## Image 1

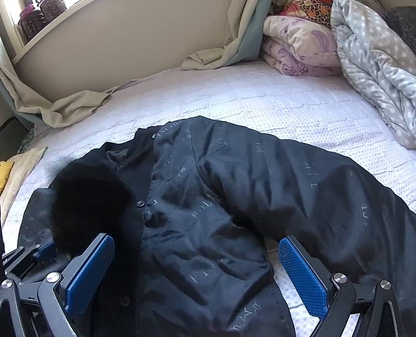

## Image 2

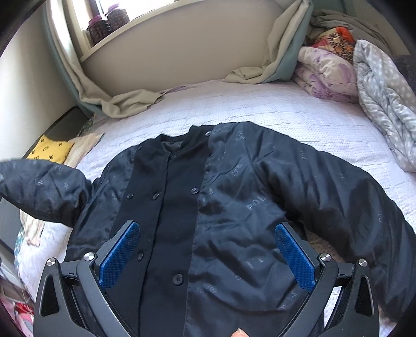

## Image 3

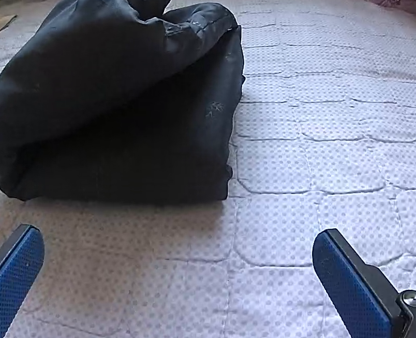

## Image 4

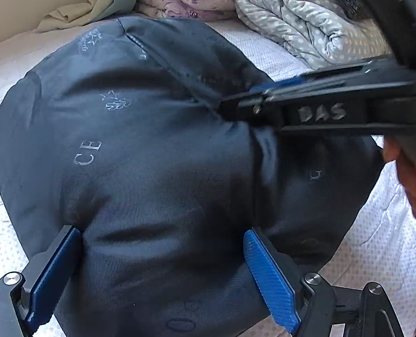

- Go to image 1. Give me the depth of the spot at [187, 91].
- ~58.9 centimeters
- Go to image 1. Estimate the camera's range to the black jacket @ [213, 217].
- ~21.0 centimeters
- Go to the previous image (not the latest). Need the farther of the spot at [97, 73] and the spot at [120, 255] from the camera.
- The spot at [120, 255]
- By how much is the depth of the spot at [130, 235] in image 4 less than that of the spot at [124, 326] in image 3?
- 11.0 centimeters
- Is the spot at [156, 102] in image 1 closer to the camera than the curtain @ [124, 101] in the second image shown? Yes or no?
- Yes
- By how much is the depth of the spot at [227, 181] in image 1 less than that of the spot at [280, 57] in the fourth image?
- 27.1 centimeters
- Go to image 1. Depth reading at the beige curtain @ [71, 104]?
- ~74.0 centimeters
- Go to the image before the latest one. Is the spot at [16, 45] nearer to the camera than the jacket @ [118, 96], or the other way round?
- The jacket @ [118, 96]
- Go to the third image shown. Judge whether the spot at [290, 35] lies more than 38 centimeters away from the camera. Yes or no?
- Yes
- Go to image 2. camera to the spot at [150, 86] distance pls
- ~82.5 centimeters
